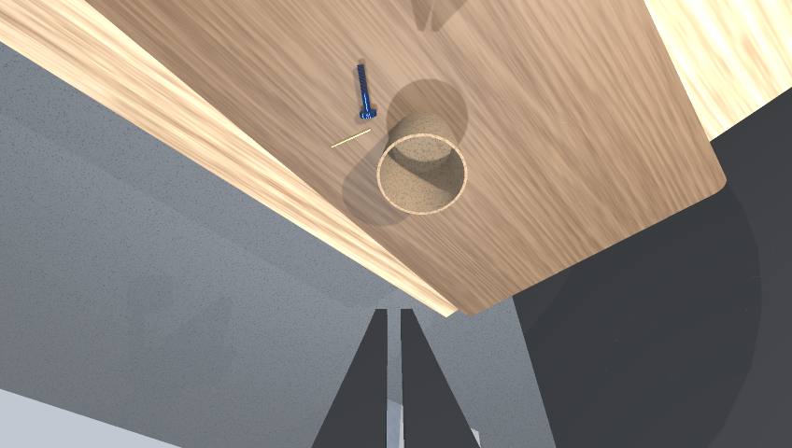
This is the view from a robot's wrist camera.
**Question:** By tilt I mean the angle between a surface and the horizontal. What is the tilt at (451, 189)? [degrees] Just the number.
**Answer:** 86

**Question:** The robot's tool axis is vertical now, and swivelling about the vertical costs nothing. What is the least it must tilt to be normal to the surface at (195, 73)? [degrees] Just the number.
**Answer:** 0

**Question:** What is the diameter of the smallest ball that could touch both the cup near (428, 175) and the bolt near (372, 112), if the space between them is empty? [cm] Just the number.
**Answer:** 2.4

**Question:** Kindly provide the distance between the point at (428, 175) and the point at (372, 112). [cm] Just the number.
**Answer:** 10.0

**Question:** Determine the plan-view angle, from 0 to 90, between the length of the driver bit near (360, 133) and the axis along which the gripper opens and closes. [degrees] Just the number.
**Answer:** 25

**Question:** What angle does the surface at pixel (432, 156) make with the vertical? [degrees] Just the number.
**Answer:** 90

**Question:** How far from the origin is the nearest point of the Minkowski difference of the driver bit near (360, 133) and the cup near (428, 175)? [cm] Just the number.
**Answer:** 2.4

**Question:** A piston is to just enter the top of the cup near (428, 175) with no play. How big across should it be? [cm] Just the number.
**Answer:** 8.3

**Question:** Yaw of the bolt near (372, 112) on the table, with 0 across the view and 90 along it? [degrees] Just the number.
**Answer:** 84

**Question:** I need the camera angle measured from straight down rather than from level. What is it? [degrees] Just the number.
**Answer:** 36

